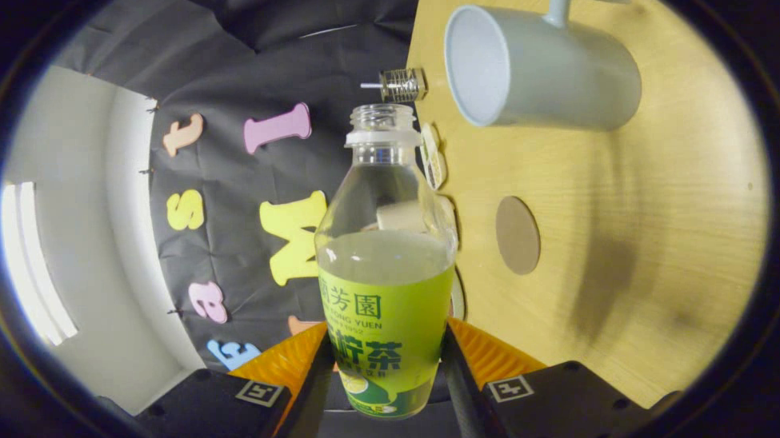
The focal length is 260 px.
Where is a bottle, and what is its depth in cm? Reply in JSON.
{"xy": [387, 232], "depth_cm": 8.6}
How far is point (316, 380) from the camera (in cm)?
7.7
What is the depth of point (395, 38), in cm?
75.5
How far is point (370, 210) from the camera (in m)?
0.088
